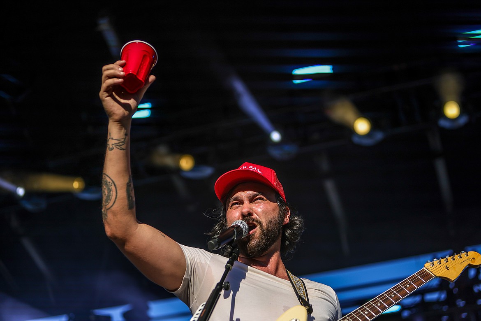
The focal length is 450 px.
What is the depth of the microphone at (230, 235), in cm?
180.7
